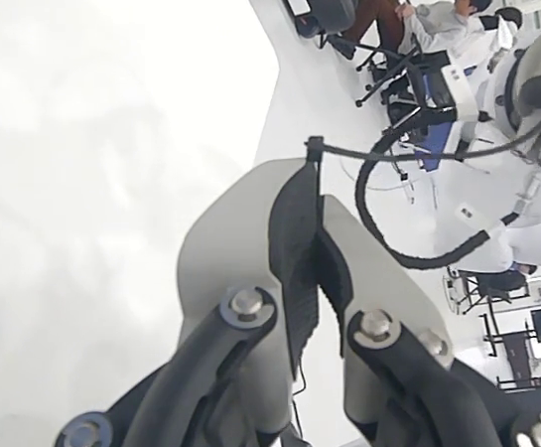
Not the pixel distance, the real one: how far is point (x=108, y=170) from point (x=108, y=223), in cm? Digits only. 4.0
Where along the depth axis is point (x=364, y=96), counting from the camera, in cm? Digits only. 386.9
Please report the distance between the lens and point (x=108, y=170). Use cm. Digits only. 34.9
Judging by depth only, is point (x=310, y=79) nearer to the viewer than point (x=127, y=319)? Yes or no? no
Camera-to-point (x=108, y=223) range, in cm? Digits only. 33.9
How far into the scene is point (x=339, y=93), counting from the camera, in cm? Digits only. 357.4
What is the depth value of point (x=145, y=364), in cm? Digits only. 34.1
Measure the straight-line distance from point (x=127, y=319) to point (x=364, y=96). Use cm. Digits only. 381.2
